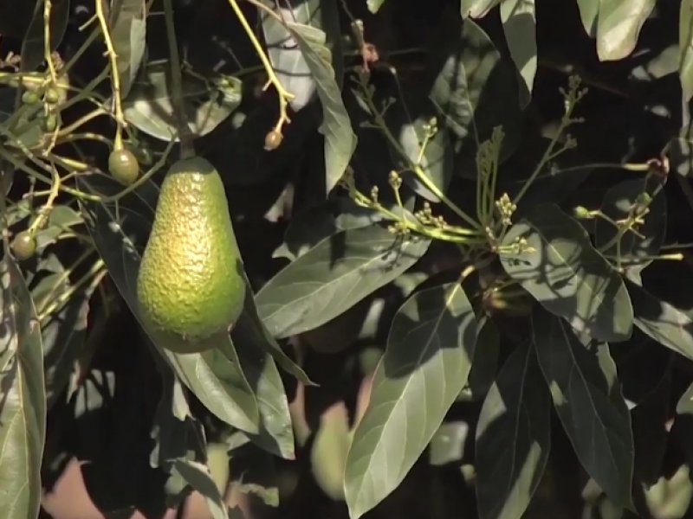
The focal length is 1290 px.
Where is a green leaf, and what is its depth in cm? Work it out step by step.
Location: (124, 266)
Opposite edges: (89, 176), (250, 432)
Size in the image = √((250 − 89)² + (432 − 176)²) = 302 px
Real size ≈ 19.4 cm
Depth = focal length × real size ÷ size in the image = 1290 × 19.4 ÷ 302 = 82.9 cm
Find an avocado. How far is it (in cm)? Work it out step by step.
Location: (191, 262)
Opposite edges: (187, 352), (194, 158)
Size in the image = √((194 − 187)² + (352 − 158)²) = 194 px
Real size ≈ 10.7 cm
Depth = focal length × real size ÷ size in the image = 1290 × 10.7 ÷ 194 = 71.1 cm
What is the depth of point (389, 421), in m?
0.844
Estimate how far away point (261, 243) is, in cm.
95.1
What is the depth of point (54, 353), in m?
0.927
